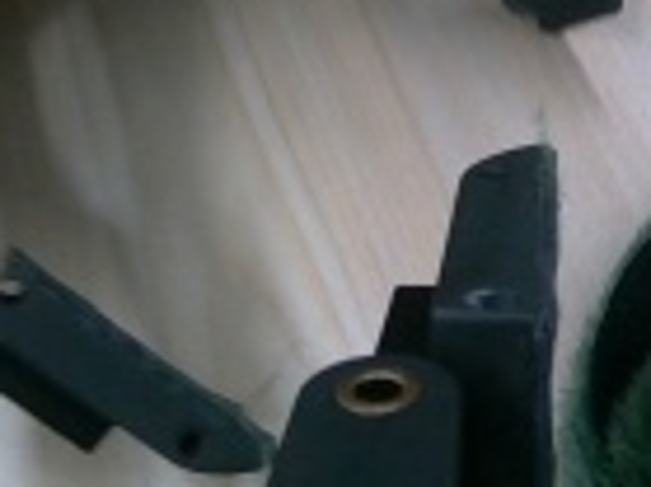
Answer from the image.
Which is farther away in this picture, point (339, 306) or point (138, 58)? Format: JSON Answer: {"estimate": "point (138, 58)"}
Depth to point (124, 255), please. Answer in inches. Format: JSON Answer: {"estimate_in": 6.9}
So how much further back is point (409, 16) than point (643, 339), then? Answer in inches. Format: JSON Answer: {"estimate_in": 2.8}
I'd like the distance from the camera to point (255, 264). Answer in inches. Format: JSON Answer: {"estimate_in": 6.6}
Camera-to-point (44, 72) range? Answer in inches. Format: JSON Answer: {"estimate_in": 7.7}
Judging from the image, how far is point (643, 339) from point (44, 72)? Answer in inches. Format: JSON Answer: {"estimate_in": 5.1}
